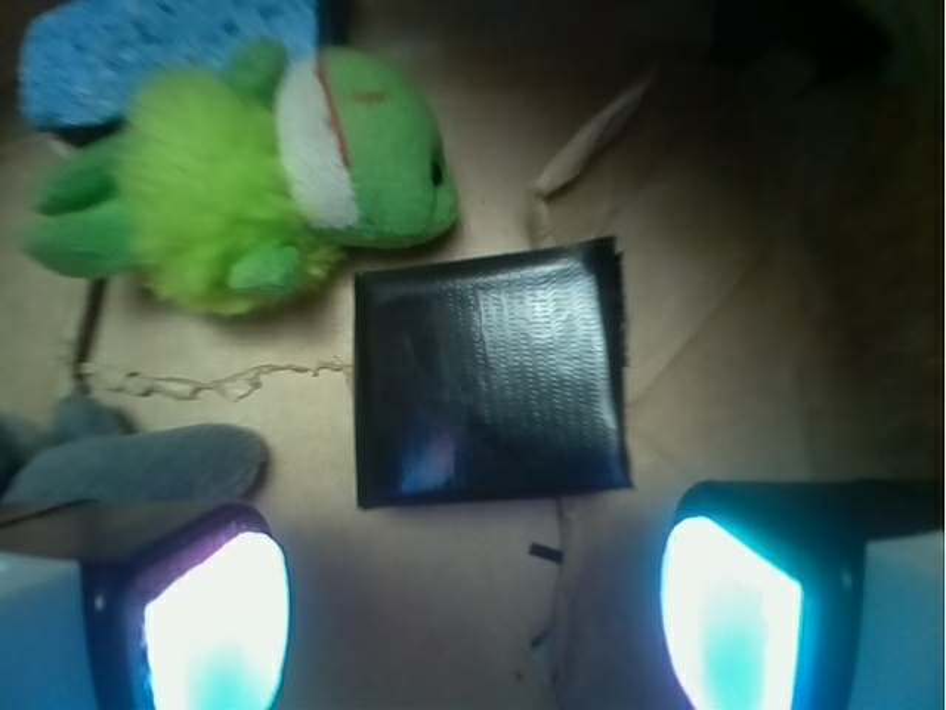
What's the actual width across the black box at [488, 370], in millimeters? Looks like 45 millimeters.
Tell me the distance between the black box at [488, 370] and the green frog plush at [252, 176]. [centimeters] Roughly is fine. approx 5 centimeters
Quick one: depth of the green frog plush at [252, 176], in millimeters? Looks like 81 millimeters.
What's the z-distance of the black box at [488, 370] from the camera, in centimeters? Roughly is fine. Maybe 8 centimeters.
